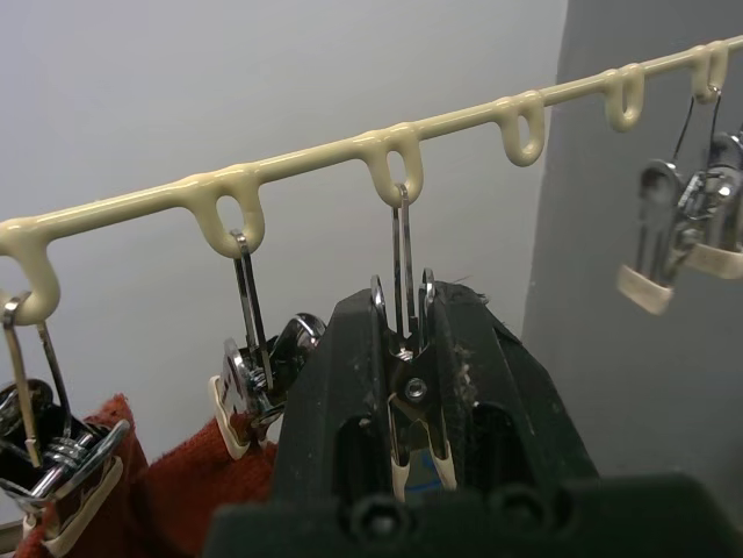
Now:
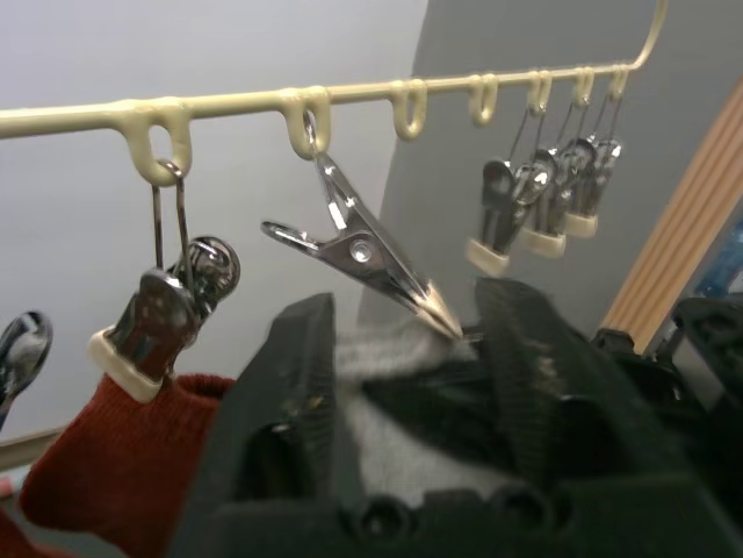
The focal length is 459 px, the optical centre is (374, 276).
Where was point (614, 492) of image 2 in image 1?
on the gripper
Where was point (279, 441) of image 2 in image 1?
on the gripper
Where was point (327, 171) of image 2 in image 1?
moved
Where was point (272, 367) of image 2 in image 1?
on the gripper
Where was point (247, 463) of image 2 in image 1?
on the gripper
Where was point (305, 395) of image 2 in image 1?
on the gripper
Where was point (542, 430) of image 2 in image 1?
on the gripper
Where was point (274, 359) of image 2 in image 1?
on the gripper
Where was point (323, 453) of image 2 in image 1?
on the gripper
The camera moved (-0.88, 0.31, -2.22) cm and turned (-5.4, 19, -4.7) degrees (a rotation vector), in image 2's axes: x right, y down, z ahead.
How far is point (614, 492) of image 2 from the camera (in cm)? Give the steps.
Match in image 1: it moves with the camera, so can't triangulate
Estimated depth ≈ 5.2 cm
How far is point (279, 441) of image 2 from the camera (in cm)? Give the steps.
Match in image 1: it moves with the camera, so can't triangulate
Estimated depth ≈ 6.9 cm
